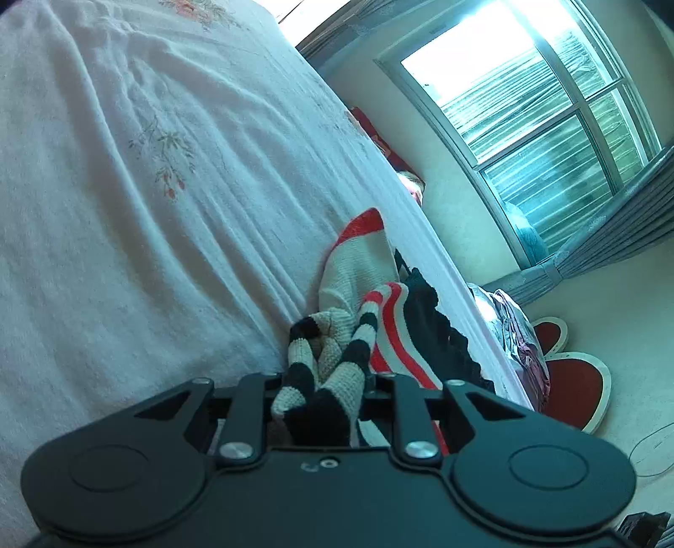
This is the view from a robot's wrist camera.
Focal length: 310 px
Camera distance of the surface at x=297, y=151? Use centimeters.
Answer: 26.2 cm
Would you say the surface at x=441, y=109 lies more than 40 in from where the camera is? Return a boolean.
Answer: true
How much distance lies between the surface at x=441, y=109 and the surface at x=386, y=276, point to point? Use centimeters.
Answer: 190.1 cm
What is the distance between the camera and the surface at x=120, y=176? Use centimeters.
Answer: 11.5 cm
